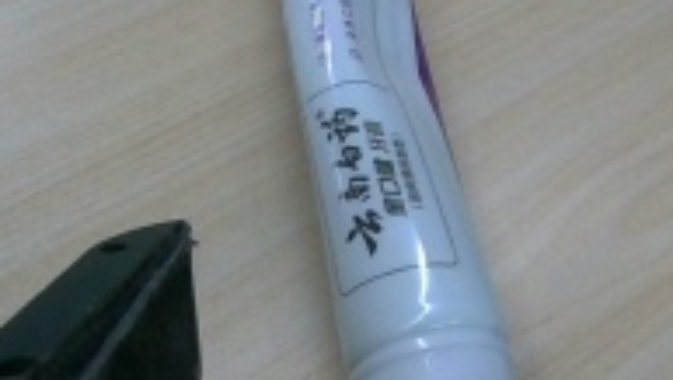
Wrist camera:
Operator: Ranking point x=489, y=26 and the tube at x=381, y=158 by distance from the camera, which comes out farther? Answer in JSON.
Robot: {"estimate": "point x=489, y=26"}
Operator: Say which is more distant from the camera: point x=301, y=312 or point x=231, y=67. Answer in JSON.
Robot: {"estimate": "point x=231, y=67"}
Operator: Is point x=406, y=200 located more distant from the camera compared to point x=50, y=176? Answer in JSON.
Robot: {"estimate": false}
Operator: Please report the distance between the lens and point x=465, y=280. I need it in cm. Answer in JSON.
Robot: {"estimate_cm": 13.1}
